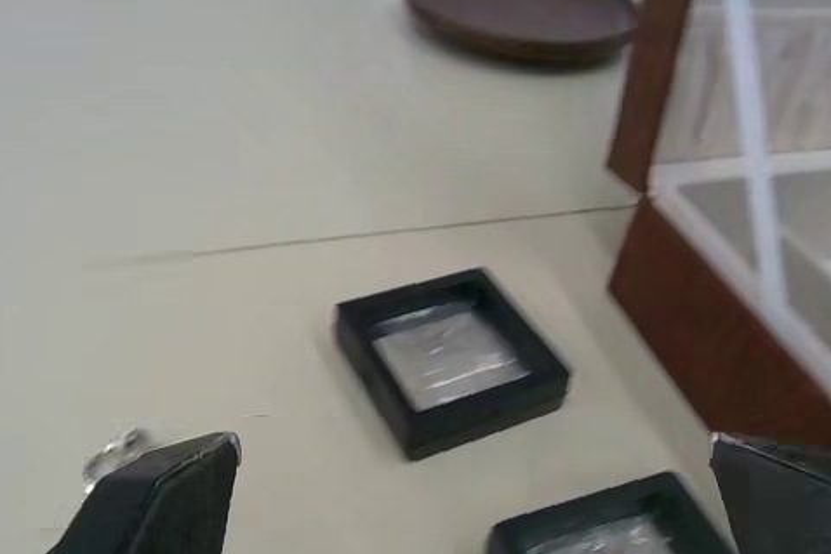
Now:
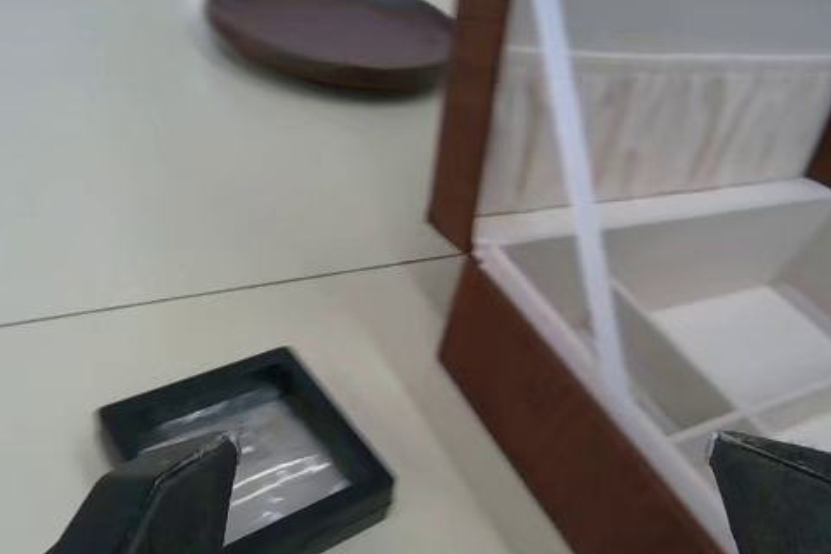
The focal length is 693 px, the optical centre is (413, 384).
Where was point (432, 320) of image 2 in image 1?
[603, 260]
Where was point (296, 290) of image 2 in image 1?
[485, 230]
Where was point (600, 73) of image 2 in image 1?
[781, 29]
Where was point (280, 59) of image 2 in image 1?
[472, 37]
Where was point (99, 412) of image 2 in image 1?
[338, 306]
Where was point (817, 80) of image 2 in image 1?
out of view
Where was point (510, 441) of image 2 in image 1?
[672, 356]
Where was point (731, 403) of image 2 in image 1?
out of view
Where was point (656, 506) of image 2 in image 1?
[805, 396]
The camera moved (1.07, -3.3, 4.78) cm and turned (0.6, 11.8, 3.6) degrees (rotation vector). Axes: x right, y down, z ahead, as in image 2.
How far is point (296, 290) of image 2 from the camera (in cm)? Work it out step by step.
Same point in image 1: (485, 230)
Lens distortion: small
Corrected for the turn = (485, 230) rotated by (-0.6, -11.8, -3.6) degrees = (332, 238)
Parallax in y = 238 - 290 = -52 px
Pixels from centre = 238 - 384 = -146 px
Depth = (focal length × move down - pixels from centre × move ahead) / parallax = (693 × (-3.3) - (-146) × 4.78) / (-52) = (-2286.9 - (-697.88)) / (-52) = -1589.02 / (-52) = 30.6 cm
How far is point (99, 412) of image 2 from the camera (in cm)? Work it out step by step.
Same point in image 1: (338, 306)
Lens distortion: small
Corrected for the turn = (338, 306) rotated by (-0.6, -11.8, -3.6) degrees = (184, 320)
Parallax in y = 320 - 412 = -92 px
Pixels from centre = 320 - 384 = -64 px
Depth = (focal length × move down - pixels from centre × move ahead) / parallax = (693 × (-3.3) - (-64) × 4.78) / (-92) = (-2286.9 - (-305.92)) / (-92) = -1980.98 / (-92) = 21.5 cm
